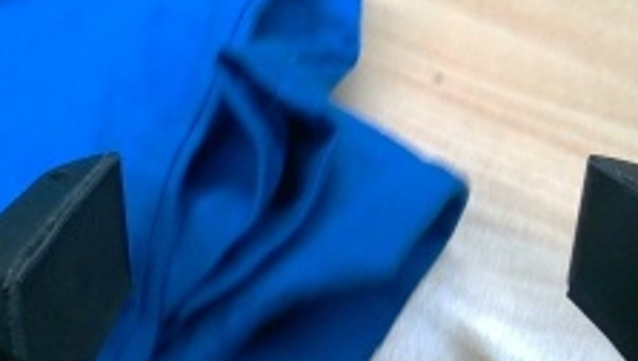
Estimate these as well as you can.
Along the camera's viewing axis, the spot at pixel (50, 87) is 136 mm out.
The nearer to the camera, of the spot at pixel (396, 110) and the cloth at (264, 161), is the cloth at (264, 161).
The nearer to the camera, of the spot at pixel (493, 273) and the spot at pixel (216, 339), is the spot at pixel (216, 339).
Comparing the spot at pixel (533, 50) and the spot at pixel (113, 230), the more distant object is the spot at pixel (533, 50).
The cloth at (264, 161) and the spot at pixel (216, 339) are 32 mm apart.
